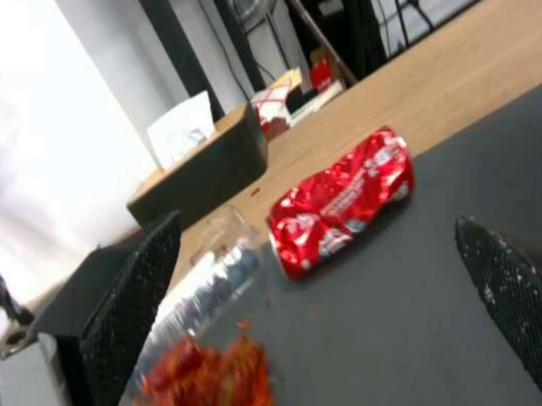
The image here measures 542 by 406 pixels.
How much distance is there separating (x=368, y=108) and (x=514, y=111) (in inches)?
7.97

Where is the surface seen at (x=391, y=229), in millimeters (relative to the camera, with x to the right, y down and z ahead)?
(113, 18, 302)

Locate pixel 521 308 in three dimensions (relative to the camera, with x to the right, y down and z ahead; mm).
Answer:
(67, 21, 84)

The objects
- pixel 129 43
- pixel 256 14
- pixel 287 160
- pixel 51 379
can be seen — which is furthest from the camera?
pixel 256 14

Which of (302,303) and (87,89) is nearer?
(302,303)

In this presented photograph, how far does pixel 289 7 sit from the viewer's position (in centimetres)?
227.3

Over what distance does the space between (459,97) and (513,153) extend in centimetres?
11.4

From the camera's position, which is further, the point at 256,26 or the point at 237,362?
the point at 256,26

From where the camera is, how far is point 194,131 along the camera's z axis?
56.2 cm

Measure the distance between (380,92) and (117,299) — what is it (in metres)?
0.478

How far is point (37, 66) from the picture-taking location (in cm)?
57.8

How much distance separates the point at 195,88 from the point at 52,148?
0.287m

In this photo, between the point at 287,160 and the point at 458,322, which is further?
the point at 287,160

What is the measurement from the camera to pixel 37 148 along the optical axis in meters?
0.641

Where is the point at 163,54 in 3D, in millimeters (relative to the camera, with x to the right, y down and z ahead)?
(-256, -265, 788)

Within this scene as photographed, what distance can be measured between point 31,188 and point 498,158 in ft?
2.611

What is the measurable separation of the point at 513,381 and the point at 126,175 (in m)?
0.632

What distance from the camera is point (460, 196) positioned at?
27.9cm

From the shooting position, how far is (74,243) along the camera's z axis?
0.732 meters

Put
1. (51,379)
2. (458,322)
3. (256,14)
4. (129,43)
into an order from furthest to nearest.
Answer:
(256,14), (129,43), (458,322), (51,379)

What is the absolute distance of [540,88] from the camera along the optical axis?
0.994 ft

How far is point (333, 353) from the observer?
0.255m

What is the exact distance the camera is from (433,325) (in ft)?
0.732
